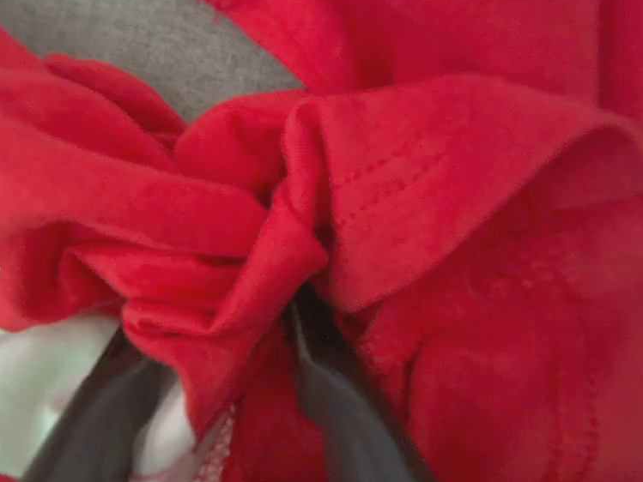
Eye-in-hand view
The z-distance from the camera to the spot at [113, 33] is 10.5 cm.
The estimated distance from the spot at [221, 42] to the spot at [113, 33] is 3.0 cm.
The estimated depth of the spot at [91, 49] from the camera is 10.4 cm.
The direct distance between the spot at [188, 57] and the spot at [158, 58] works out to 0.8 cm.
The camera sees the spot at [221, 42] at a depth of 10.7 cm.
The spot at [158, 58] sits 10.6 cm from the camera.
